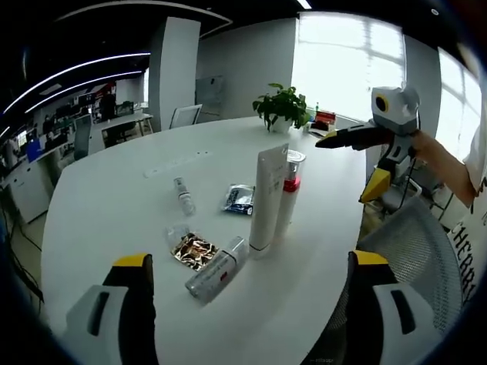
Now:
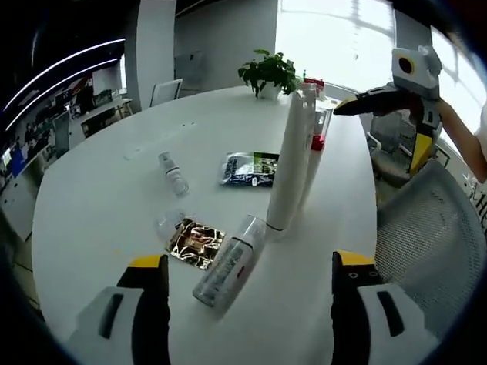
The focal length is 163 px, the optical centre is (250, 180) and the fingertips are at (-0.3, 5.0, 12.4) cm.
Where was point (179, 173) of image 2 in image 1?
[189, 197]
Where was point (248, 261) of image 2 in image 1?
[231, 270]
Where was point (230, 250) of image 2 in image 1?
[219, 260]
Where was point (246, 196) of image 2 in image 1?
[242, 222]
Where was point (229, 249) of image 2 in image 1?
[218, 258]
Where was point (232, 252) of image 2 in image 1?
[220, 261]
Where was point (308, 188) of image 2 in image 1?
[286, 219]
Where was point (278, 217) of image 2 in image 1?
[257, 239]
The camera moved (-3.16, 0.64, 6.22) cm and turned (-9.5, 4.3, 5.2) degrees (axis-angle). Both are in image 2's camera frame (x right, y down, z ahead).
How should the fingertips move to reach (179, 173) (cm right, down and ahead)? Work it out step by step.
Match in image 1: (189, 197)
Lens distortion: small
Without the rotation = (189, 197) rotated by (9.5, -4.3, -5.2) degrees = (176, 176)
Disparity in x = 176 - 179 = -3 px, too small to triangulate
Depth ≈ 27.2 cm
Right of the camera ≈ -12.7 cm
Down from the camera ≈ -1.2 cm
From the fingertips = (right, down, depth) - fingertips = (-12.7, -1.2, 27.2) - (-0.3, 5.0, 12.4) = (-12.4, -6.2, 14.8) cm
Between the fingers? no
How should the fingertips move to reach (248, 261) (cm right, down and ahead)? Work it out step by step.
Match in image 1: (231, 270)
Lens distortion: too large to triangulate
Depth ≈ 16.8 cm
Right of the camera ≈ -0.2 cm
Down from the camera ≈ 9.1 cm
From the fingertips = (right, down, depth) - fingertips = (-0.2, 9.1, 16.8) - (-0.3, 5.0, 12.4) = (0.1, 4.1, 4.4) cm
Between the fingers? no
